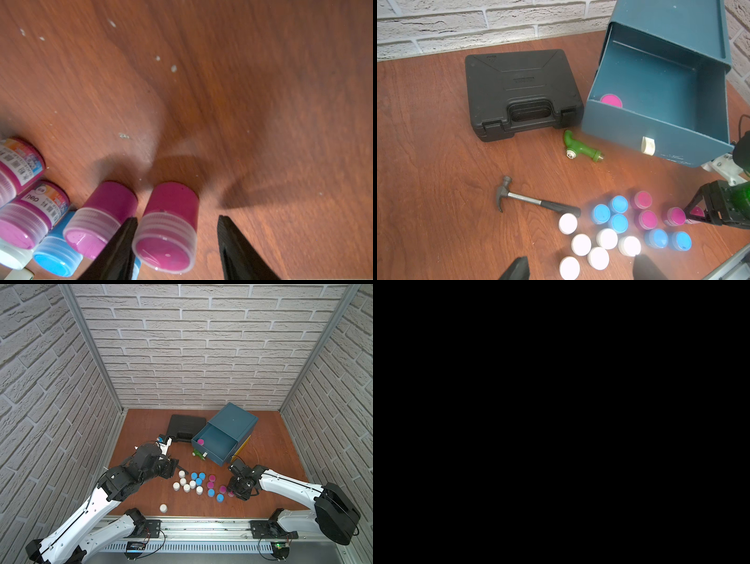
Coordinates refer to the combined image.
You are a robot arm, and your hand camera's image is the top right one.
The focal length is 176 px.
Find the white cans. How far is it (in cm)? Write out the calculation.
Position in the image: (581, 244)
Endpoints: (571, 245), (591, 245)
Apparent size = 591 - 571 = 20 px
Physical size ~ 3.6 cm
Depth = focal length * physical size / apparent size = 176 * 3.6 / 20 = 31.7 cm
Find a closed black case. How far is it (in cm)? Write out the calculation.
Position in the image: (519, 89)
Endpoints: (468, 99), (577, 88)
Apparent size = sqrt((577 - 468)**2 + (99 - 88)**2) = 110 px
Physical size ~ 22.9 cm
Depth = focal length * physical size / apparent size = 176 * 22.9 / 110 = 36.6 cm
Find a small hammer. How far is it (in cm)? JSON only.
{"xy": [536, 202], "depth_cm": 35.4}
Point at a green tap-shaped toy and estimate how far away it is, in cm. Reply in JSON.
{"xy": [580, 148], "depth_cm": 40.0}
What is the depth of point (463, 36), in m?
0.486
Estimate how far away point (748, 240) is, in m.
0.403
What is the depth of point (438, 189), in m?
0.347
